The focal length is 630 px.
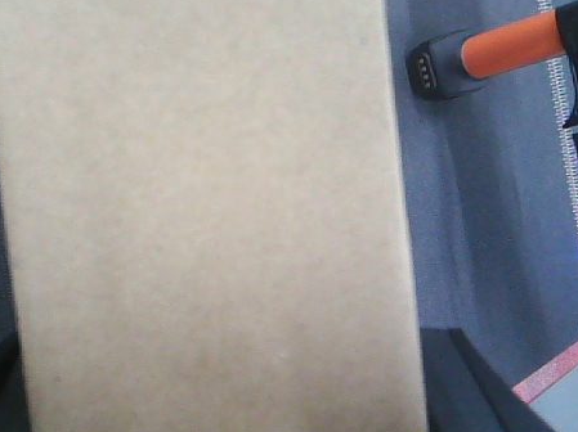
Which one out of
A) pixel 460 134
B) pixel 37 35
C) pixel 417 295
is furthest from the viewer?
pixel 460 134

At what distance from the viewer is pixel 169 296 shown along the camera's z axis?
7.8 centimetres

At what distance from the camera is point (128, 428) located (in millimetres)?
77

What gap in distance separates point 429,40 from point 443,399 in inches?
17.45

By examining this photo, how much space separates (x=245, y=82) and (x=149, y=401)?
0.134 ft

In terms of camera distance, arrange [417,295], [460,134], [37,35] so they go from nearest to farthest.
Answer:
[37,35] → [417,295] → [460,134]

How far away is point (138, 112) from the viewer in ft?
0.254

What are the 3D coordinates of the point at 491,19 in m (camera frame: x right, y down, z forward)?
(0.169, -0.166, 0.557)

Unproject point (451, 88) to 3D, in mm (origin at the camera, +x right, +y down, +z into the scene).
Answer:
(119, -95, 485)

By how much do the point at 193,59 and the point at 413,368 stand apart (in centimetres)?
4.6

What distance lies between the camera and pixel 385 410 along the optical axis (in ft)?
0.260

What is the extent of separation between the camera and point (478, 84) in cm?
49.7

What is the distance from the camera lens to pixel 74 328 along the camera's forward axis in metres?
0.077

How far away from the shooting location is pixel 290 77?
0.259 ft

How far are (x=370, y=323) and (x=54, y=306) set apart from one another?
1.51 inches

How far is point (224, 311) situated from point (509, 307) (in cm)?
52.1

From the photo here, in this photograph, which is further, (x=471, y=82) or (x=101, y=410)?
(x=471, y=82)

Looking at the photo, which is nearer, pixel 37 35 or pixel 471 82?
pixel 37 35

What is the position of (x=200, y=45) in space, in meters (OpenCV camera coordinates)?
(-0.011, -0.021, 0.078)

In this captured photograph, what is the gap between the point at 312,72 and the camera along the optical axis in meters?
0.079

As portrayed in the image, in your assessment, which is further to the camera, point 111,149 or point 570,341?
point 570,341

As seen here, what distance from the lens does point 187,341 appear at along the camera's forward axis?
78mm

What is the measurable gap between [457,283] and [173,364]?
0.456 meters
